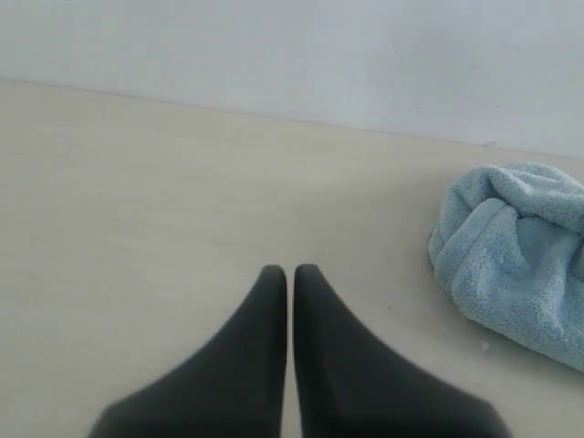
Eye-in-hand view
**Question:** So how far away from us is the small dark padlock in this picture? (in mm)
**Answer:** This image doesn't seem to have a small dark padlock in it.

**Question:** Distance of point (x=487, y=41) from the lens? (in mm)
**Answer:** Point (x=487, y=41) sits about 612 millimetres away.

